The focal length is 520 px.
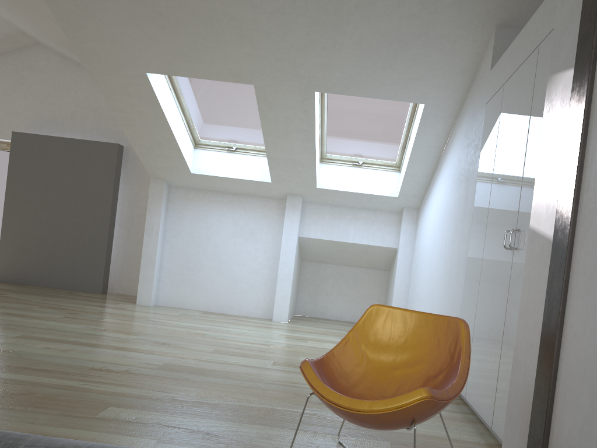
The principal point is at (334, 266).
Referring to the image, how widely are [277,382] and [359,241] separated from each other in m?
3.64

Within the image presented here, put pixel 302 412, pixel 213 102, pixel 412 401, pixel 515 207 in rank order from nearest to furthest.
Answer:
pixel 412 401 → pixel 302 412 → pixel 515 207 → pixel 213 102

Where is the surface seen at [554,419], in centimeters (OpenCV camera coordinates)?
(76, 53, 179)

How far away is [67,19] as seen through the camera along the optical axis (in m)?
4.45

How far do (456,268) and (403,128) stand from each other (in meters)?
2.25

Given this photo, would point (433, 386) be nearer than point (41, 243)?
Yes

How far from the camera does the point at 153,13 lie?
4.27m

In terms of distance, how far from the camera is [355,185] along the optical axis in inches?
262

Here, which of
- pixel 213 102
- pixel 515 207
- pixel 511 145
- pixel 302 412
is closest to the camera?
pixel 302 412

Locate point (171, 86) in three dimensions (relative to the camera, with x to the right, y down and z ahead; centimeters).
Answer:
(-177, -196, 564)

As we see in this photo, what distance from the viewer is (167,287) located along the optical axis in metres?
7.13

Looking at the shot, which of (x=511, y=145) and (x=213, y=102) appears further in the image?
(x=213, y=102)

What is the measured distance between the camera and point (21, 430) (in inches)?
90.6

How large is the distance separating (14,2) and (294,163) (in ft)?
10.8

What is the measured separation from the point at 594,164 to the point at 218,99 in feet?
16.1

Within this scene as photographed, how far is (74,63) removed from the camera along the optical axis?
7.97 meters

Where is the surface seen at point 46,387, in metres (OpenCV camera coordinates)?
(-1.64, 0.69, 2.95)

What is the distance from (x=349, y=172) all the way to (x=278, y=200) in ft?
3.58

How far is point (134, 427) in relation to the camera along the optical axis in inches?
98.3

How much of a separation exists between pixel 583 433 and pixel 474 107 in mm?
3373

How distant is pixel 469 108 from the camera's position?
459 centimetres

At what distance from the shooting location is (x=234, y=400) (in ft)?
10.3
